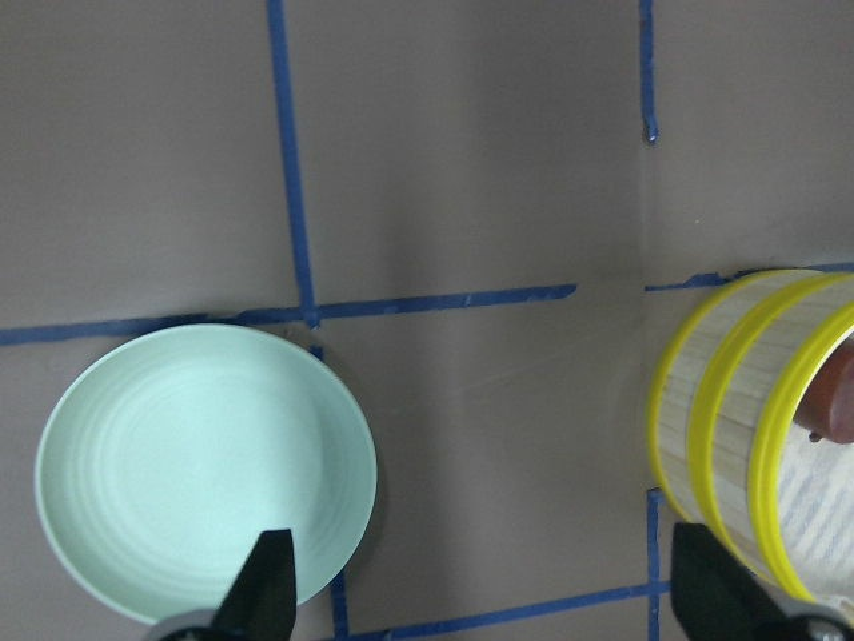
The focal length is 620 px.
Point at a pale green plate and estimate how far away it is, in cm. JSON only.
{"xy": [206, 437], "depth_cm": 40.4}
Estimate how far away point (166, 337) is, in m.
0.371
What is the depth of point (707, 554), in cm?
13.1
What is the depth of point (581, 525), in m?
0.466
